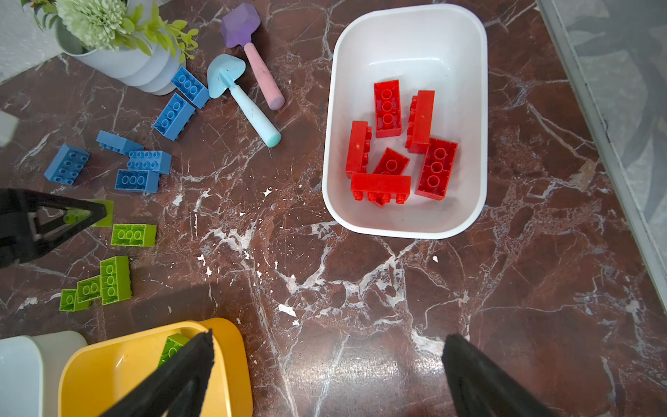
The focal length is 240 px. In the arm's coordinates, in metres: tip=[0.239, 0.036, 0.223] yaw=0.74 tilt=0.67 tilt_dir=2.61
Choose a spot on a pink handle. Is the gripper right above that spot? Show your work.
Pink handle: pixel (274, 97)
Where the gripper would land: (361, 281)
Offset right in the picture ~ -0.114 m
Offset up in the picture ~ 0.243 m
Picture right, in the arm's axes = (cos(yaw), sin(yaw)) = (cos(0.74), sin(0.74)) = (0.738, 0.674)
Picture up, in the arm's axes = (-sin(yaw), cos(yaw)) = (-0.674, 0.738)
Move = offset right * picture right + offset up * picture up = -0.114 * (0.738, 0.674) + 0.243 * (-0.674, 0.738) = (-0.248, 0.102) m
New position = tip + move = (0.239, 0.036) + (-0.248, 0.102) = (-0.009, 0.138) m
Length of the move = sqrt((-0.248)**2 + 0.102**2) = 0.268 m
Lined up (within 0.02 m)? 0.268 >= 0.02, so no
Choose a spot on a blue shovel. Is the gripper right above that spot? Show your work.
Blue shovel: pixel (225, 67)
Where the gripper would land: (361, 281)
Offset right in the picture ~ -0.193 m
Offset up in the picture ~ 0.300 m
Picture right, in the arm's axes = (cos(yaw), sin(yaw)) = (cos(0.74), sin(0.74)) = (0.738, 0.674)
Picture up, in the arm's axes = (-sin(yaw), cos(yaw)) = (-0.674, 0.738)
Move = offset right * picture right + offset up * picture up = -0.193 * (0.738, 0.674) + 0.300 * (-0.674, 0.738) = (-0.345, 0.091) m
New position = tip + move = (0.239, 0.036) + (-0.345, 0.091) = (-0.106, 0.127) m
Length of the move = sqrt((-0.345)**2 + 0.091**2) = 0.357 m
Lined up (within 0.02 m)? 0.357 >= 0.02, so no
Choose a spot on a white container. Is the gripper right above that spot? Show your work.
White container: pixel (420, 45)
Where the gripper would land: (361, 281)
Offset right in the picture ~ 0.087 m
Offset up in the picture ~ 0.279 m
Picture right, in the arm's axes = (cos(yaw), sin(yaw)) = (cos(0.74), sin(0.74)) = (0.738, 0.674)
Picture up, in the arm's axes = (-sin(yaw), cos(yaw)) = (-0.674, 0.738)
Move = offset right * picture right + offset up * picture up = 0.087 * (0.738, 0.674) + 0.279 * (-0.674, 0.738) = (-0.124, 0.265) m
New position = tip + move = (0.239, 0.036) + (-0.124, 0.265) = (0.115, 0.301) m
Length of the move = sqrt((-0.124)**2 + 0.265**2) = 0.293 m
Lined up (within 0.02 m)? 0.293 >= 0.02, so no
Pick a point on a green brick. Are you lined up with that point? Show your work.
Green brick: pixel (128, 235)
Where the gripper would land: (361, 281)
Offset right in the picture ~ -0.360 m
Offset up in the picture ~ 0.063 m
Picture right, in the arm's axes = (cos(yaw), sin(yaw)) = (cos(0.74), sin(0.74)) = (0.738, 0.674)
Picture up, in the arm's axes = (-sin(yaw), cos(yaw)) = (-0.674, 0.738)
Move = offset right * picture right + offset up * picture up = -0.360 * (0.738, 0.674) + 0.063 * (-0.674, 0.738) = (-0.308, -0.196) m
New position = tip + move = (0.239, 0.036) + (-0.308, -0.196) = (-0.069, -0.160) m
Length of the move = sqrt((-0.308)**2 + (-0.196)**2) = 0.365 m
Lined up (within 0.02 m)? 0.365 >= 0.02, so no
